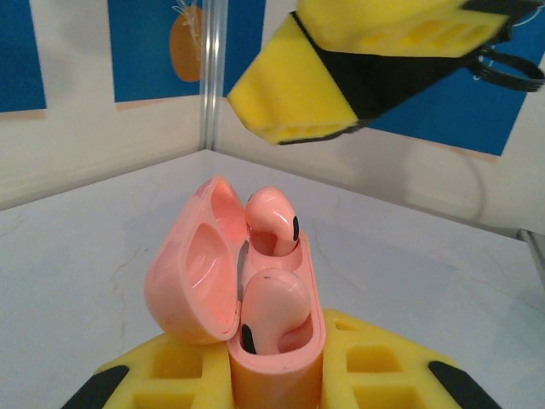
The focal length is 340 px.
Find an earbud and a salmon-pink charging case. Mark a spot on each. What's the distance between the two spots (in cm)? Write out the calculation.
Earbud: pixel (275, 308), depth ≈ 6.8 cm
Salmon-pink charging case: pixel (190, 290), depth ≈ 5.9 cm
Offset across the image ≈ 1.6 cm
Depth offset = 6.8 − 5.9 = 0.9 cm
Distance = √(offset across the image² + depth offset²) = √(1.6² + 0.9²) = 1.8 cm
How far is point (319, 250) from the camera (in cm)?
47.8
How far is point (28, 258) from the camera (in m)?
0.38
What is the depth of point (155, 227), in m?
0.48
